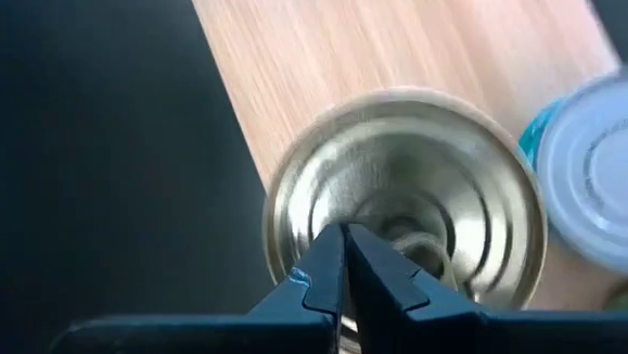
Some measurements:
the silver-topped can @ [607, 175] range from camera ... 146 millimeters
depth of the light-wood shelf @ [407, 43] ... 194 millimeters
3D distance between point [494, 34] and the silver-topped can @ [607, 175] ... 89 millimeters
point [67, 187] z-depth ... 275 millimeters
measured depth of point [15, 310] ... 278 millimeters
